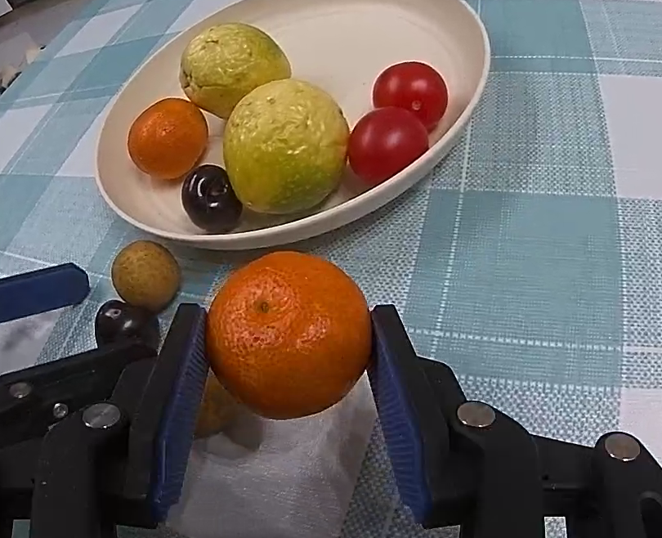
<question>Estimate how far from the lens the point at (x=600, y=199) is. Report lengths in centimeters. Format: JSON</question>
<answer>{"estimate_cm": 17}</answer>
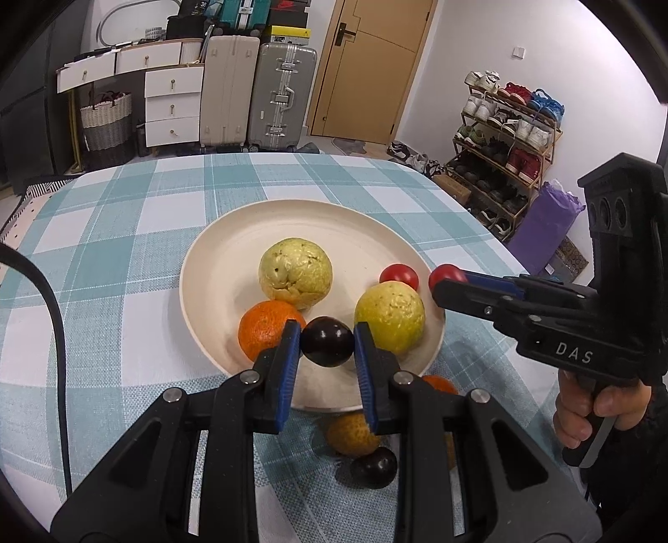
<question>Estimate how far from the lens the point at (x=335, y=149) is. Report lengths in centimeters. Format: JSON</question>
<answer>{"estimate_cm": 191}</answer>
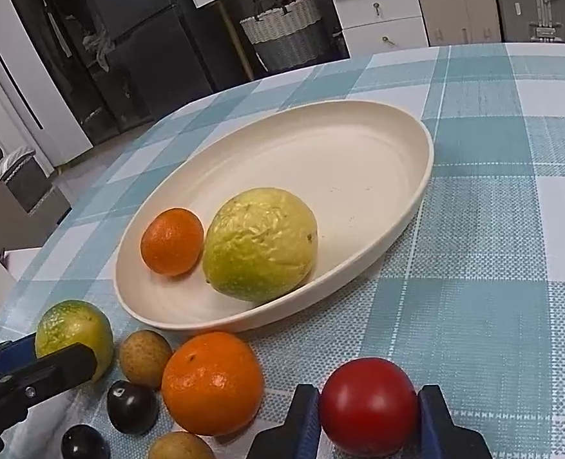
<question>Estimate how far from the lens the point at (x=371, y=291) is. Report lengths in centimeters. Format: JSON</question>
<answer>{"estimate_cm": 17}</answer>
